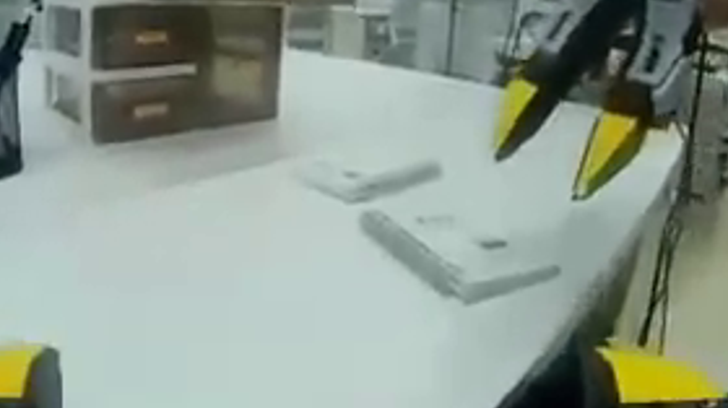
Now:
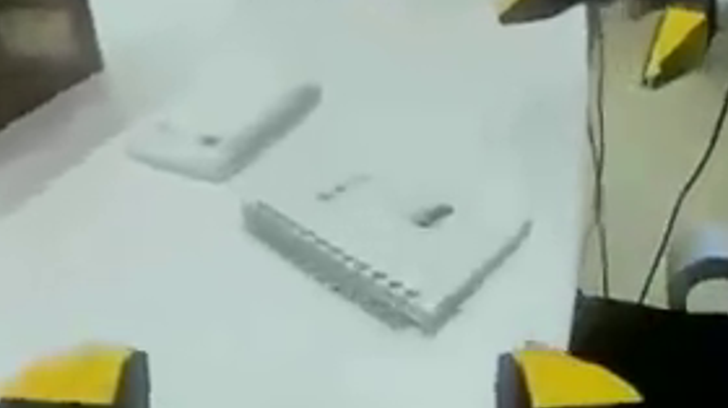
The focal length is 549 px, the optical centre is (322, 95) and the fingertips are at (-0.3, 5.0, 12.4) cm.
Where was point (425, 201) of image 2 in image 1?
[489, 236]
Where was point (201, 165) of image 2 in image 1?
[340, 187]
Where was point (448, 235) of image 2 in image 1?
[498, 256]
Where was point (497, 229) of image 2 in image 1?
[532, 262]
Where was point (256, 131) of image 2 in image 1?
[386, 178]
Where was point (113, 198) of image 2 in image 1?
[270, 193]
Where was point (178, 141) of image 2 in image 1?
[327, 171]
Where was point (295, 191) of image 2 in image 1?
[404, 213]
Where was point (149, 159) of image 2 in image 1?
[302, 178]
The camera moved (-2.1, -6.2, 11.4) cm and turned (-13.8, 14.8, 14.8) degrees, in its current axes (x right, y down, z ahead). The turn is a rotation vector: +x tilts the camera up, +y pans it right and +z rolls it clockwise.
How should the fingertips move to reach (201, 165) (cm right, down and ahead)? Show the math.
Same point in image 1: (340, 187)
Lens distortion: small
Corrected for the turn = (340, 187) rotated by (13.8, -14.8, -14.8) degrees = (204, 66)
Parallax in y = 66 − 165 = -99 px
Pixels from centre = 66 − 95 = -29 px
Depth = (focal length × move down − pixels from centre × move ahead) / parallax = (549 × (-6.2) − (-29) × 11.4) / (-99) = (-3403.8 − (-330.6)) / (-99) = -3073.2 / (-99) = 31.0 cm
Right of the camera ≈ -7.0 cm
Down from the camera ≈ 4.0 cm
From the fingertips = (right, down, depth) − fingertips = (-7.0, 4.0, 31.0) − (-0.3, 5.0, 12.4) = (-6.7, -1.0, 18.6) cm
Is that point where the fingertips would close? no
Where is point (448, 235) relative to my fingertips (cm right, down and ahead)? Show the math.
Same point in image 1: (498, 256)
Lens distortion: significant, but it mostly cancels in the depth
Corrected for the turn = (498, 256) rotated by (13.8, -14.8, -14.8) degrees = (364, 87)
Parallax in y = 87 − 235 = -148 px
Pixels from centre = 87 − 95 = -8 px
Depth = (focal length × move down − pixels from centre × move ahead) / parallax = (549 × (-6.2) − (-8) × 11.4) / (-148) = (-3403.8 − (-91.2)) / (-148) = -3312.6 / (-148) = 22.4 cm
Right of the camera ≈ 5.4 cm
Down from the camera ≈ 6.0 cm
From the fingertips = (right, down, depth) − fingertips = (5.4, 6.0, 22.4) − (-0.3, 5.0, 12.4) = (5.7, 1.0, 10.0) cm
Is that point where the fingertips would close? no
